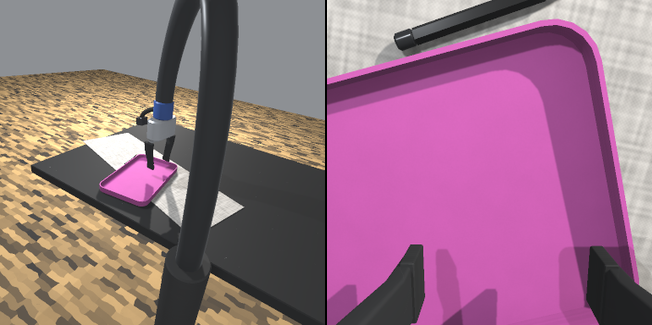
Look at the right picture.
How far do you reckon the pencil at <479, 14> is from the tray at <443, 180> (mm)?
79 mm

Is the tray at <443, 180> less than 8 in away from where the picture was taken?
yes

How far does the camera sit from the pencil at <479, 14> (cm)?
12.3 cm

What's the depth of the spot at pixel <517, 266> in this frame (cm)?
15.2 cm

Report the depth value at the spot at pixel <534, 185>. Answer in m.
0.144 m

